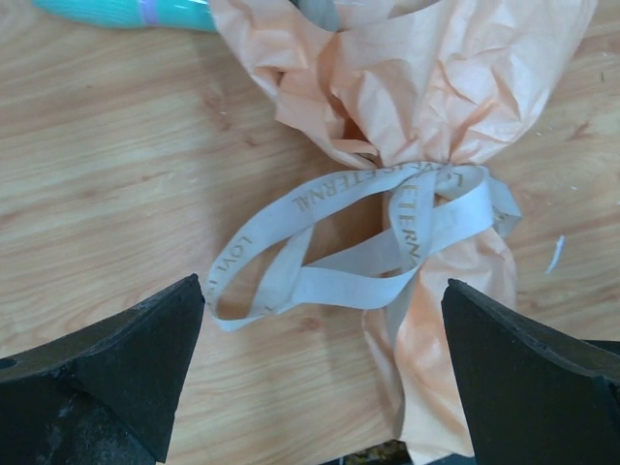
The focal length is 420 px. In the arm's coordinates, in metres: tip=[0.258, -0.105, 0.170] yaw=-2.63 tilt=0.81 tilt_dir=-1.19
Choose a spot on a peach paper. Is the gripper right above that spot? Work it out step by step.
Peach paper: pixel (417, 86)
Spot straight below the gripper: (295, 243)
Offset right in the image: about 0.058 m
Offset up in the image: about 0.090 m
Image right, in the arm's axes = (cos(yaw), sin(yaw)) = (cos(-2.63), sin(-2.63)) = (-0.872, -0.490)
Image up, in the arm's axes = (-sin(yaw), cos(yaw)) = (0.490, -0.872)
Move = offset right * image right + offset up * image up = 0.058 * (-0.872, -0.490) + 0.090 * (0.490, -0.872) = (-0.006, -0.107) m
Goal = tip + move = (0.258, -0.105) + (-0.006, -0.107) = (0.252, -0.212) m
Length of the move = sqrt((-0.006)^2 + (-0.107)^2) = 0.107 m
Lined up (within 0.02 m)? 0.107 >= 0.02, so no
